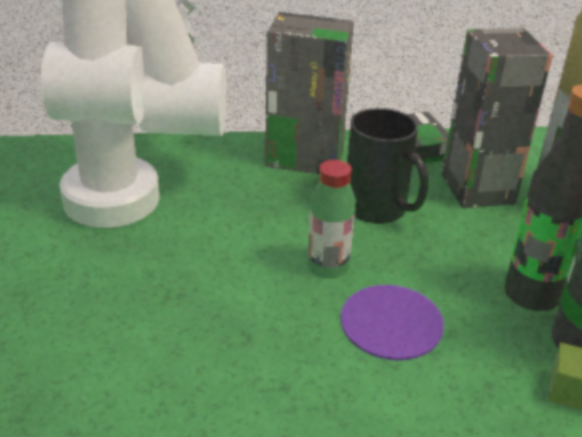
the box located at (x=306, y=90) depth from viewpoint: 87 centimetres
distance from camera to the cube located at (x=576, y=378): 63 centimetres
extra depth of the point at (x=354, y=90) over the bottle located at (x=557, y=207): 195 centimetres
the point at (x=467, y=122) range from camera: 85 centimetres
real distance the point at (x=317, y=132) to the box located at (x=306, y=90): 6 centimetres
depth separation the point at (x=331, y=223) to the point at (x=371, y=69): 203 centimetres
